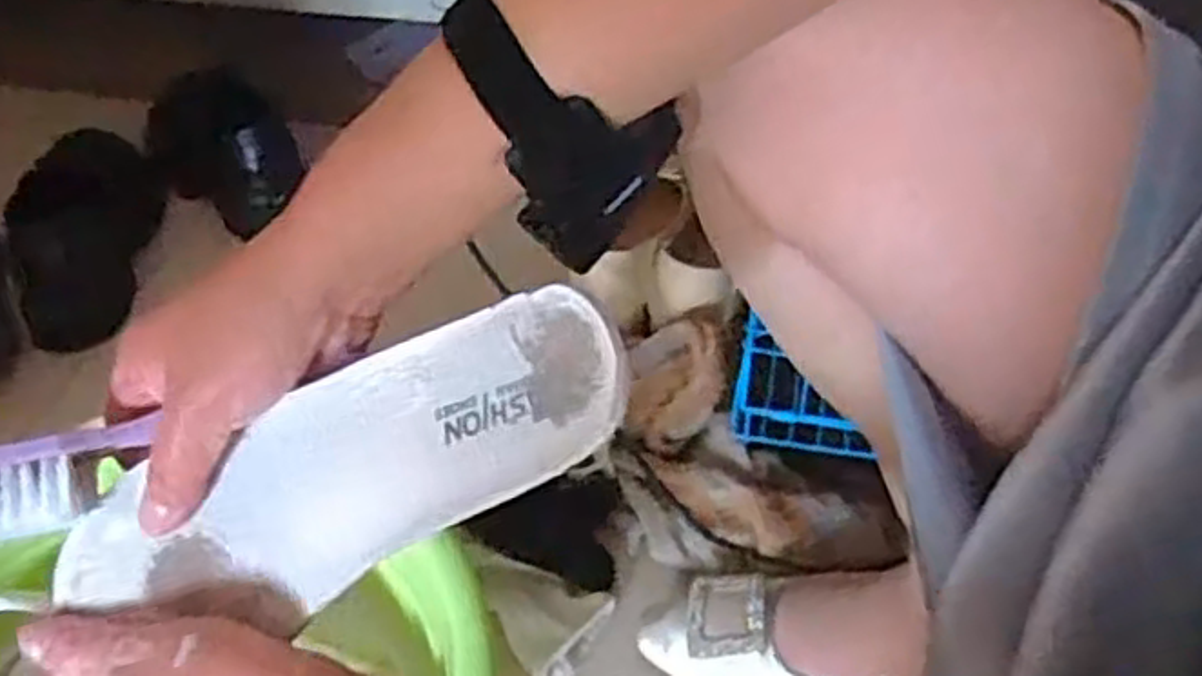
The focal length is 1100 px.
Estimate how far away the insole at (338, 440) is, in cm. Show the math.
Edge pixels: (53, 608), (616, 334)
True span ≈ 20.8 cm
Span in the image = √((616 - 53)² + (608 - 334)²) = 626 px
Distance from the camera = focal length · true span / span in the image = 1100 · 20.8 / 626 = 36.5 cm
